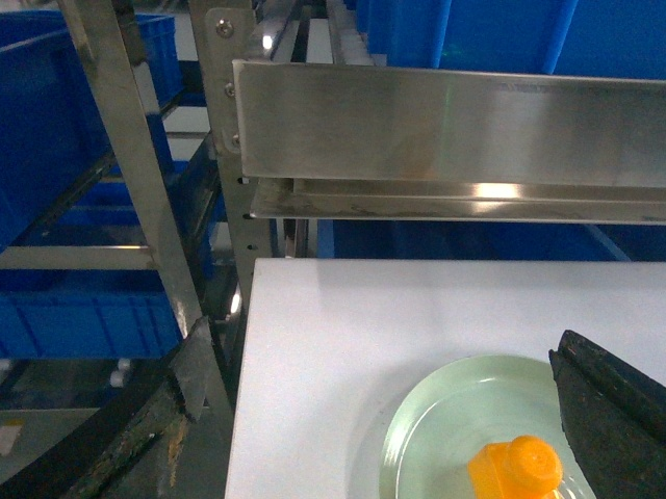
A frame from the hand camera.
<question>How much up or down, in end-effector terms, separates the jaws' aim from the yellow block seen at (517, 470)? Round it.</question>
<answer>Move 12 centimetres down.</answer>
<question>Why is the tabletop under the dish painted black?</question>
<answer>It isn't black; the tabletop is white.</answer>
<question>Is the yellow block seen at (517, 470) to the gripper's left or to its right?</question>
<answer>That's right.</answer>
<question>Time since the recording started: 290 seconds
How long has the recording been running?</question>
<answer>290 seconds</answer>
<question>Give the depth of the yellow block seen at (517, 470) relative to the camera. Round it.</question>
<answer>20 centimetres, roughly.</answer>
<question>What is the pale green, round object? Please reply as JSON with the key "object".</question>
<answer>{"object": "plate"}</answer>
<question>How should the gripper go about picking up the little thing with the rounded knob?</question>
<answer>Grip it gently by its sides.</answer>
